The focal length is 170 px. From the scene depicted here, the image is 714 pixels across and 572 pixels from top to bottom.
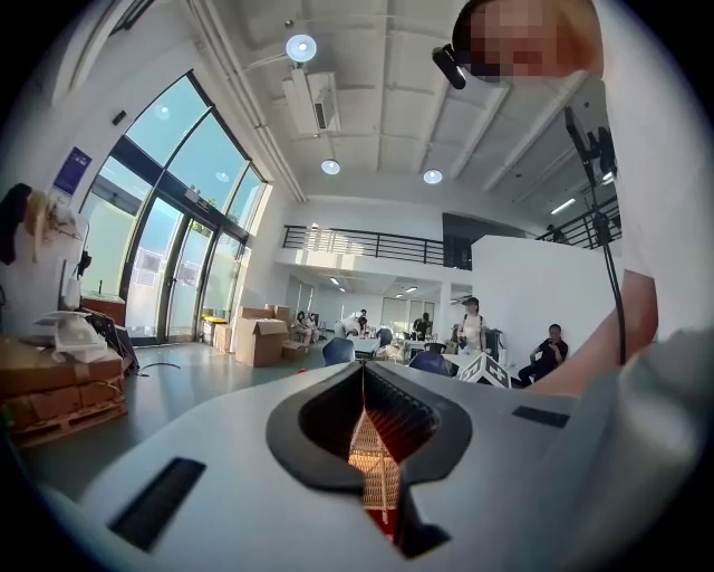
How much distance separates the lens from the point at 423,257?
4.957 metres

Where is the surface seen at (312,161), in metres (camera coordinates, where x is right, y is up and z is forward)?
(-1.472, 3.938, 4.641)

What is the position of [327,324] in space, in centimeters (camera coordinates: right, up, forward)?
(-134.2, -174.2, 705.6)

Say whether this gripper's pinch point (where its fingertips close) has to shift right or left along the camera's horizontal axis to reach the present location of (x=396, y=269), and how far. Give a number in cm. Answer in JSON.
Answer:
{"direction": "right", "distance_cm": 105.1}

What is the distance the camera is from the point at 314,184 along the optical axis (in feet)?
16.449

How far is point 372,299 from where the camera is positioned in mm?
7271

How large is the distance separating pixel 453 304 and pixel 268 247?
23.314ft

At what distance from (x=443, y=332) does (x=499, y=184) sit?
549.8 centimetres

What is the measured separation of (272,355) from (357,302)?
4.732 meters

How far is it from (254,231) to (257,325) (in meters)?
2.539

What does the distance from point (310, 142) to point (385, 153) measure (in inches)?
88.47

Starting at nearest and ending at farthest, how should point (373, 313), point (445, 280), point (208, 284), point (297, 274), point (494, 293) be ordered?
point (208, 284) < point (494, 293) < point (445, 280) < point (297, 274) < point (373, 313)

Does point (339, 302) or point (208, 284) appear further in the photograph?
point (339, 302)

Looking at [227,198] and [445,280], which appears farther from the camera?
[445,280]

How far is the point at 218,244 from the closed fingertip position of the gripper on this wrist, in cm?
418.3

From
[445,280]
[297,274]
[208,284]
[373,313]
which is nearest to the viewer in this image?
[208,284]

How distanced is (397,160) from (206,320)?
654.9cm

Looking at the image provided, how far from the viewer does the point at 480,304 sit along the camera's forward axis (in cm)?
390.2

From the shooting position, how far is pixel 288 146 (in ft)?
12.738

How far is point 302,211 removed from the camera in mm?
5169

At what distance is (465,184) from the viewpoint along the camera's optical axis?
494.5 centimetres

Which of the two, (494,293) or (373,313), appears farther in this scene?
(373,313)

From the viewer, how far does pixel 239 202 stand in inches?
134.38

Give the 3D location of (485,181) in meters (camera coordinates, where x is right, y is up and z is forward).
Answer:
(4.472, 3.610, 4.582)

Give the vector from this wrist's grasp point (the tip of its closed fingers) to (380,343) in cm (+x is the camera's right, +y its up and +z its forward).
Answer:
(53.7, -141.3, 389.1)

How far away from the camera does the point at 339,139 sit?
3918mm

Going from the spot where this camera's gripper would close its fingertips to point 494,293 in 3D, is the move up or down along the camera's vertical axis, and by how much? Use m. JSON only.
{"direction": "down", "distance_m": 0.172}
